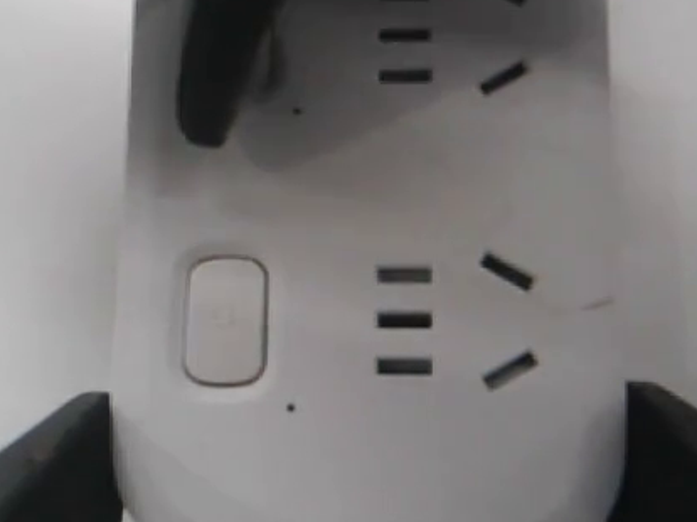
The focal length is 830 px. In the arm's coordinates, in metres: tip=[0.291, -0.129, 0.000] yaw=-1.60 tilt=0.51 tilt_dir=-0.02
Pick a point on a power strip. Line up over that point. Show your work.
Power strip: at (361, 477)
Spot straight below the gripper: (368, 481)
Error right in the picture ≈ -0.001 m
Error up in the picture ≈ 0.002 m
Picture right, in the arm's axes = (cos(yaw), sin(yaw)) = (cos(-1.60), sin(-1.60)) = (-0.029, -1.000)
Picture up, in the arm's axes = (-sin(yaw), cos(yaw)) = (1.000, -0.029)
Move = error right × picture right + error up × picture up = -0.001 × (-0.029, -1.000) + 0.002 × (1.000, -0.029) = (0.002, 0.001) m
Target = tip + move = (0.291, -0.129) + (0.002, 0.001) = (0.293, -0.128) m
Distance to move = √(0.002² + 0.001²) = 0.002 m
Already lined up (within 0.02 m)? 0.002 < 0.02, so yes
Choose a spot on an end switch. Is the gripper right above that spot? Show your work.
End switch: at (226, 320)
Spot straight below the gripper: (368, 481)
Error right in the picture ≈ -0.020 m
Error up in the picture ≈ 0.022 m
Picture right, in the arm's axes = (cos(yaw), sin(yaw)) = (cos(-1.60), sin(-1.60)) = (-0.029, -1.000)
Picture up, in the arm's axes = (-sin(yaw), cos(yaw)) = (1.000, -0.029)
Move = error right × picture right + error up × picture up = -0.020 × (-0.029, -1.000) + 0.022 × (1.000, -0.029) = (0.023, 0.019) m
Target = tip + move = (0.291, -0.129) + (0.023, 0.019) = (0.314, -0.110) m
Distance to move = √(0.023² + 0.019²) = 0.030 m
Lined up (within 0.02 m)? 0.030 ≥ 0.02, so no
